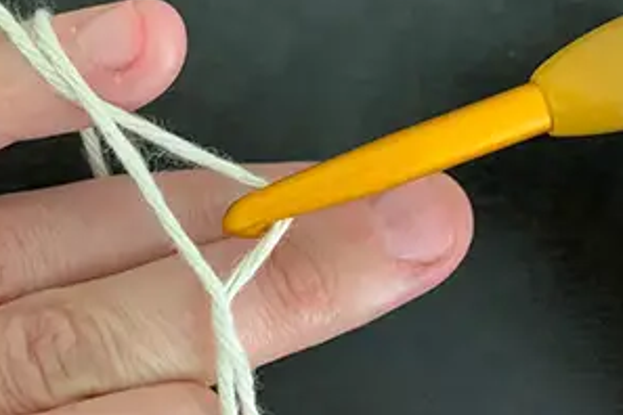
1. What's the overall length of the orange hook tip?
About 4.2 cm.
2. What's the distance to the orange hook tip from the camera position?
About 26.8 cm.
3. Quick one: depth of the crochet hook shaft?
About 27.1 cm.
